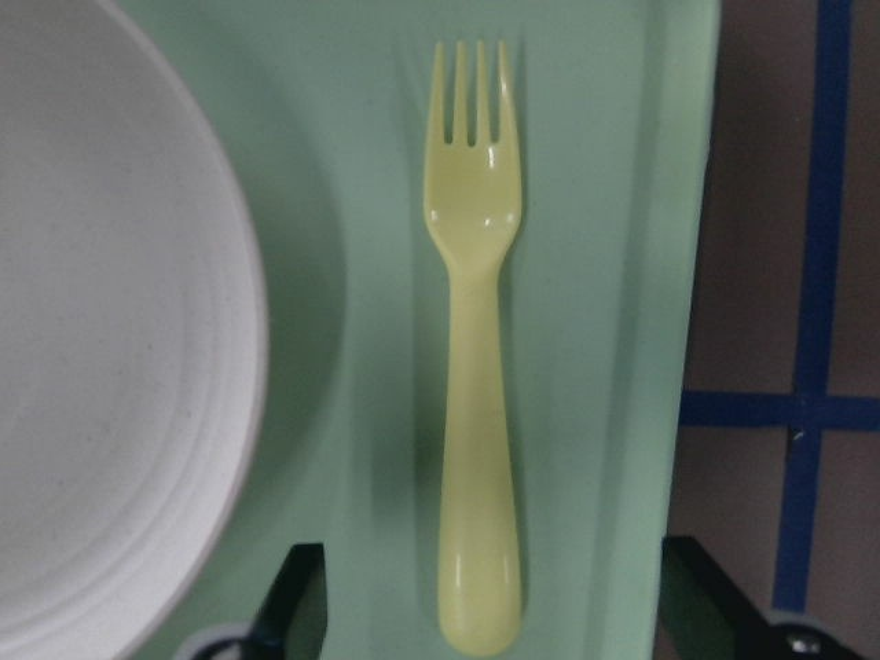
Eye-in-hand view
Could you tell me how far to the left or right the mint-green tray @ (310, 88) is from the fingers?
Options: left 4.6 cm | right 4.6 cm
left 4.6 cm

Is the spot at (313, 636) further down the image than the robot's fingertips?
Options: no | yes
yes

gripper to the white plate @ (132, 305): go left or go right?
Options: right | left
left

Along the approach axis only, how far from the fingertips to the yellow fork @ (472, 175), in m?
0.016 m

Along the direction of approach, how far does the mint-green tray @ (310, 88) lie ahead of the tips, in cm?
1.6 cm

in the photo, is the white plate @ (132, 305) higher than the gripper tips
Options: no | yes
yes

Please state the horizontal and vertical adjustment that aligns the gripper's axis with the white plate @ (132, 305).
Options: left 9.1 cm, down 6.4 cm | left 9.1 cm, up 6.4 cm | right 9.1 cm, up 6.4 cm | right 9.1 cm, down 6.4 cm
left 9.1 cm, up 6.4 cm

